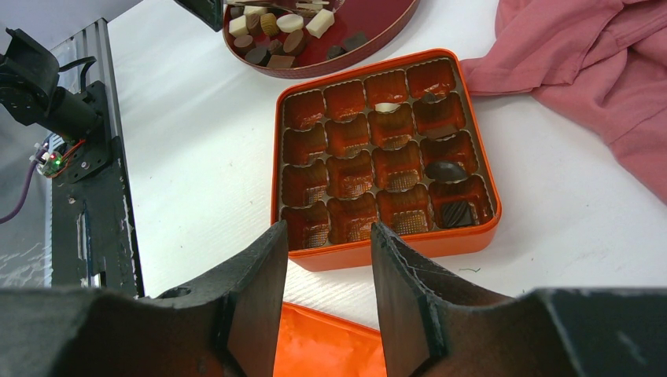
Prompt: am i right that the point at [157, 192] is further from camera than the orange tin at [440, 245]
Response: yes

